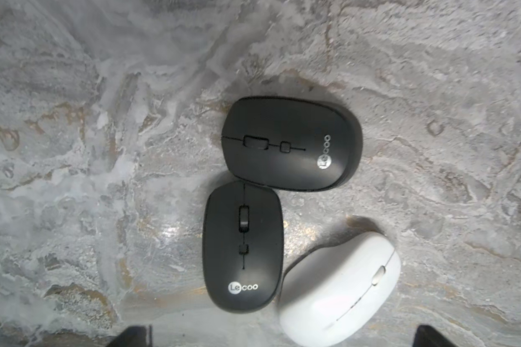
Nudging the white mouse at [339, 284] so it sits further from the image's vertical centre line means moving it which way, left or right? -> Right
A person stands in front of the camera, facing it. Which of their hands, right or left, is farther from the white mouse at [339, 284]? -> Right
